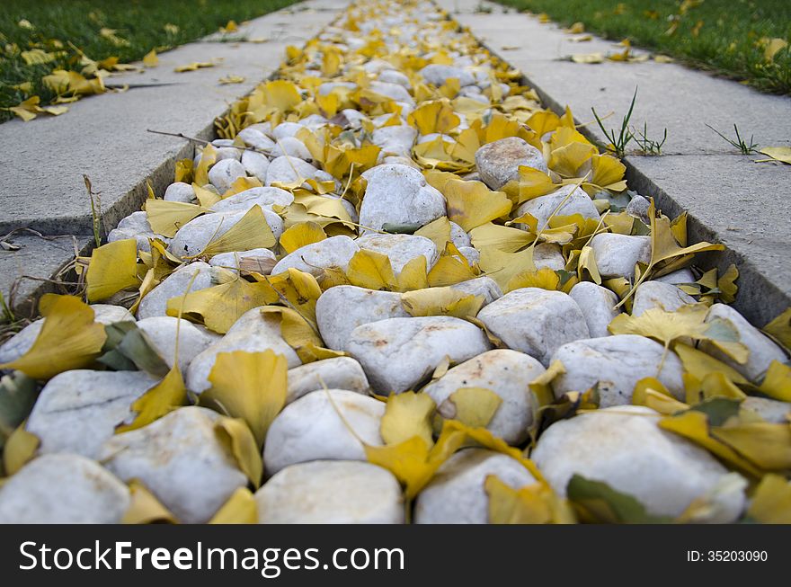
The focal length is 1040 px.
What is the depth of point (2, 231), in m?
0.67
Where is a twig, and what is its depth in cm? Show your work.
Position in the image: (202, 140)
Endpoints: (146, 129), (268, 153)
Size in the image = √((268 − 146)² + (153 − 129)²) = 124 px
True size ≈ 10.7 cm
Distance from the camera = focal length × true size / size in the image = 1040 × 10.7 / 124 = 89.7 cm
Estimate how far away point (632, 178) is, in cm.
79.2
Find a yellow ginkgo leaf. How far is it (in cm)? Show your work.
Position in the image: (683, 327)
Endpoints: (613, 318), (746, 347)
Size in the image = √((746 − 613)² + (347 − 318)²) = 136 px
True size ≈ 7.2 cm
Distance from the camera = focal length × true size / size in the image = 1040 × 7.2 / 136 = 55.1 cm
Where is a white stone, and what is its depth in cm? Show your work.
Position in the image: (635, 461)
Endpoints: (543, 434), (742, 493)
Size in the image = √((742 − 543)² + (493 − 434)²) = 208 px
True size ≈ 9.3 cm
Distance from the camera = focal length × true size / size in the image = 1040 × 9.3 / 208 = 46.5 cm
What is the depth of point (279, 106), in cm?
106.3
